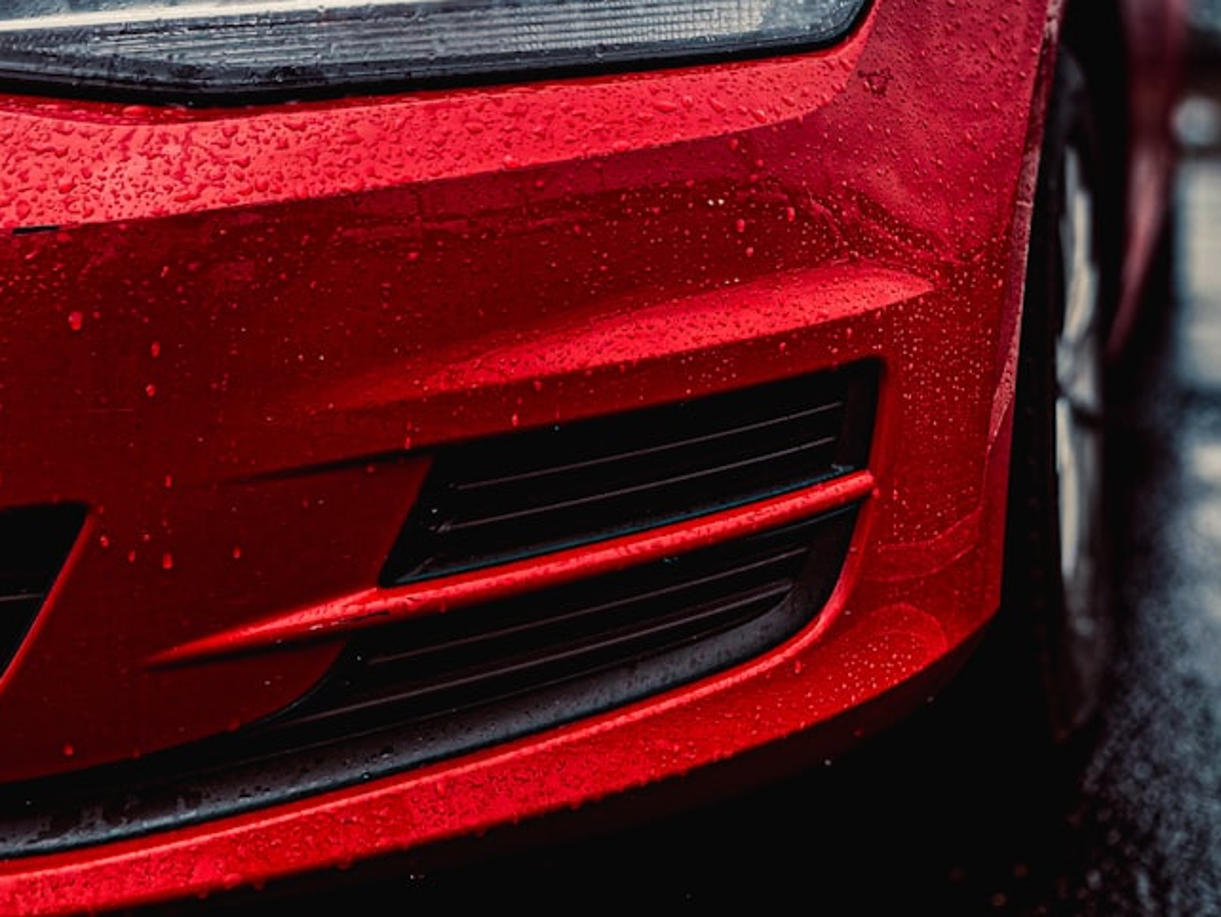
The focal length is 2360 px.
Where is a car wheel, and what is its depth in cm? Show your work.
Location: (1058, 444)
Opposite edges: (1046, 752), (1069, 56)
Span in pixels = √((1069 − 1046)² + (752 − 56)²) = 696 px
Actual span ≈ 54.8 cm
Depth = focal length × actual span ÷ span in pixels = 2360 × 54.8 ÷ 696 = 185.8 cm
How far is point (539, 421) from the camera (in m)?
1.44
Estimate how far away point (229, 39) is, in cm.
145.0
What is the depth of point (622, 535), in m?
1.49
